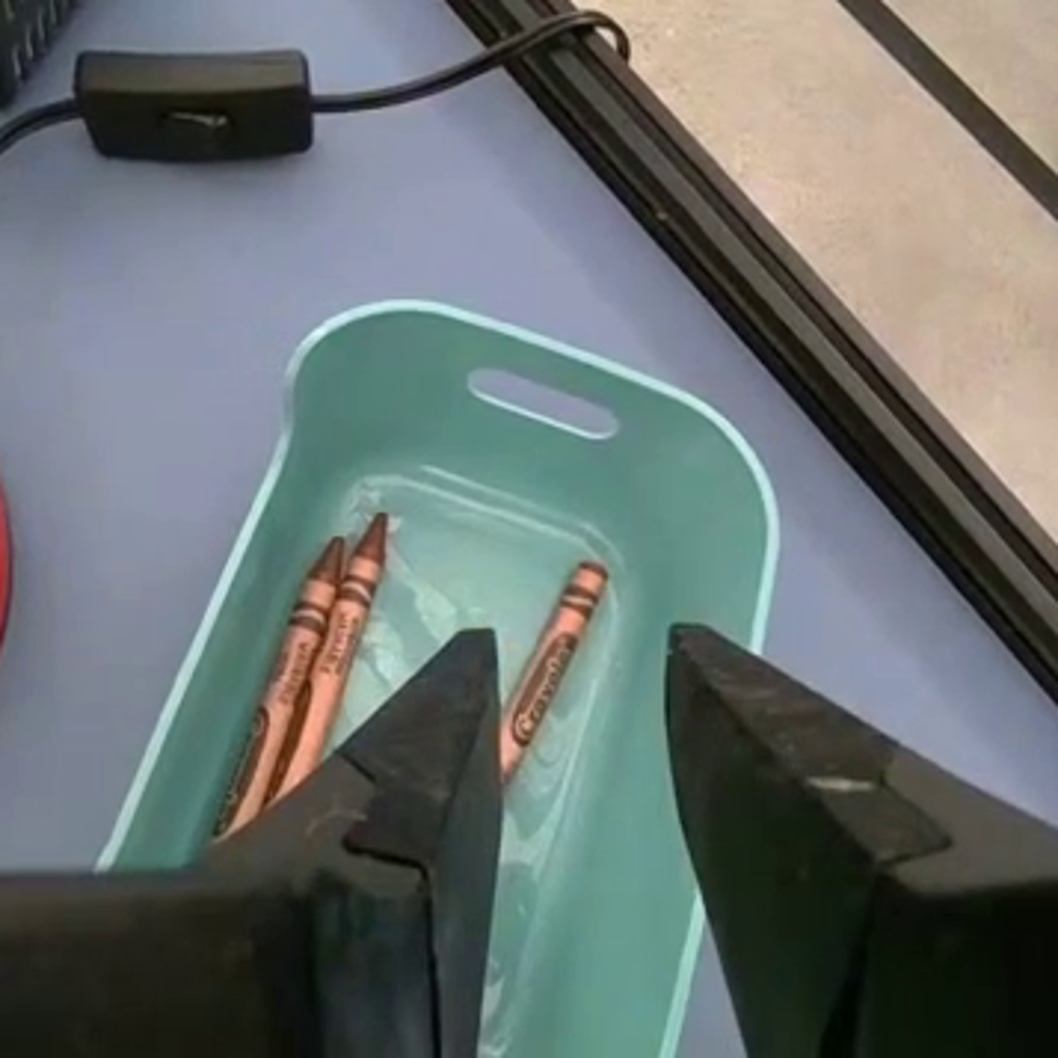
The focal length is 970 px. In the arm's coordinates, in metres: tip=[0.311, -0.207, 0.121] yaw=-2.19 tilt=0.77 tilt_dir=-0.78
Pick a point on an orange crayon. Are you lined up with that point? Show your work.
Orange crayon: at (327, 683)
Spot straight below the gripper: (455, 810)
Offset right in the image ~ -0.031 m
Offset up in the image ~ 0.027 m
Image right, in the arm's axes = (cos(yaw), sin(yaw)) = (cos(-2.19), sin(-2.19)) = (-0.580, -0.814)
Image up, in the arm's axes = (-sin(yaw), cos(yaw)) = (0.814, -0.580)
Move = offset right * image right + offset up * image up = -0.031 * (-0.580, -0.814) + 0.027 * (0.814, -0.580) = (0.040, 0.010) m
Goal = tip + move = (0.311, -0.207) + (0.040, 0.010) = (0.351, -0.197) m
Length of the move = sqrt(0.040**2 + 0.010**2) = 0.041 m
Lined up (within 0.02 m)? 0.041 >= 0.02, so no
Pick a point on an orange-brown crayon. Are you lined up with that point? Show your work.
Orange-brown crayon: at (543, 671)
Spot straight below the gripper: (455, 810)
Offset right in the image ~ 0.020 m
Offset up in the image ~ 0.031 m
Image right, in the arm's axes = (cos(yaw), sin(yaw)) = (cos(-2.19), sin(-2.19)) = (-0.580, -0.814)
Image up, in the arm's axes = (-sin(yaw), cos(yaw)) = (0.814, -0.580)
Move = offset right * image right + offset up * image up = 0.020 * (-0.580, -0.814) + 0.031 * (0.814, -0.580) = (0.014, -0.034) m
Goal = tip + move = (0.311, -0.207) + (0.014, -0.034) = (0.325, -0.241) m
Length of the move = sqrt(0.014**2 + (-0.034)**2) = 0.037 m
Lined up (within 0.02 m)? 0.037 >= 0.02, so no
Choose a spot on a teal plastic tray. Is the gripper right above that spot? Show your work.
Teal plastic tray: at (537, 463)
Spot straight below the gripper: (455, 810)
Offset right in the image ~ 0.016 m
Offset up in the image ~ 0.079 m
Image right, in the arm's axes = (cos(yaw), sin(yaw)) = (cos(-2.19), sin(-2.19)) = (-0.580, -0.814)
Image up, in the arm's axes = (-sin(yaw), cos(yaw)) = (0.814, -0.580)
Move = offset right * image right + offset up * image up = 0.016 * (-0.580, -0.814) + 0.079 * (0.814, -0.580) = (0.055, -0.059) m
Goal = tip + move = (0.311, -0.207) + (0.055, -0.059) = (0.366, -0.266) m
Length of the move = sqrt(0.055**2 + (-0.059)**2) = 0.081 m
Lined up (within 0.02 m)? 0.081 >= 0.02, so no
